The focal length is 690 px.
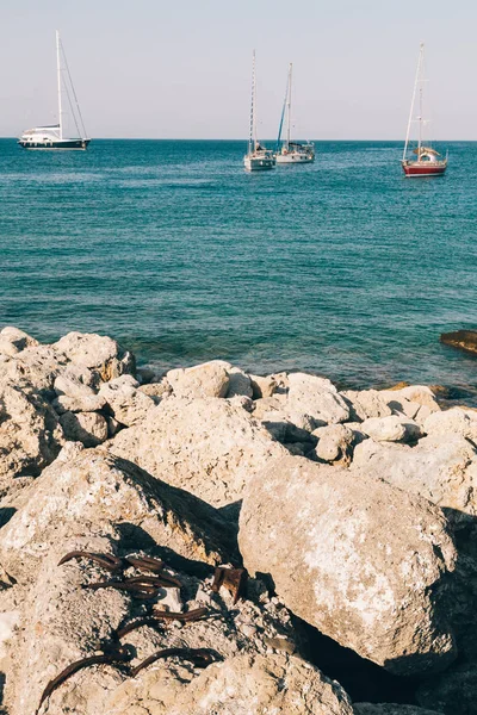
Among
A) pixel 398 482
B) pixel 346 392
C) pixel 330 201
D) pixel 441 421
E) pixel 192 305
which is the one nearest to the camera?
pixel 398 482

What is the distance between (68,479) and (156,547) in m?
1.01

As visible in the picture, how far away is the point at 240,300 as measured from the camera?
31.7 meters

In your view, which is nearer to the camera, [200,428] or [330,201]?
[200,428]

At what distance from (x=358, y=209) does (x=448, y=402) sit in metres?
47.0

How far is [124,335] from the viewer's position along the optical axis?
2653cm

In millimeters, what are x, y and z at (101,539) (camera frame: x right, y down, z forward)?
(-1124, 1497, 5684)

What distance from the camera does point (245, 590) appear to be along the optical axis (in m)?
5.64

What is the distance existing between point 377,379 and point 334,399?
9.32 m

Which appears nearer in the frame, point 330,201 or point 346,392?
point 346,392

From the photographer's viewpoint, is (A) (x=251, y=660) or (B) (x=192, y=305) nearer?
(A) (x=251, y=660)

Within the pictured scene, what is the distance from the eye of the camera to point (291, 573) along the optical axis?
5789mm

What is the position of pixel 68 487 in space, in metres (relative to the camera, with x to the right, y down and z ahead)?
(-1.51, 1.16, 6.15)

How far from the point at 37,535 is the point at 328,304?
2618 cm

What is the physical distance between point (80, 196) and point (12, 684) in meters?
69.6

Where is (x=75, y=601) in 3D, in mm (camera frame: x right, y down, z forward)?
(-1155, 1730, 4898)

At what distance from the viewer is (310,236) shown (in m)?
48.3

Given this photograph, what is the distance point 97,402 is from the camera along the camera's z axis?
12141mm

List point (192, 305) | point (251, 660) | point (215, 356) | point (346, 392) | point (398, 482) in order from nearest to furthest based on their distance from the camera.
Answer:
point (251, 660), point (398, 482), point (346, 392), point (215, 356), point (192, 305)

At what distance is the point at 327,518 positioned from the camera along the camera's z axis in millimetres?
5715

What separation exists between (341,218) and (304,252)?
16279 mm

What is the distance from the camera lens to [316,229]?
51.6 m

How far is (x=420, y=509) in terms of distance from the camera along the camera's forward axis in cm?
573
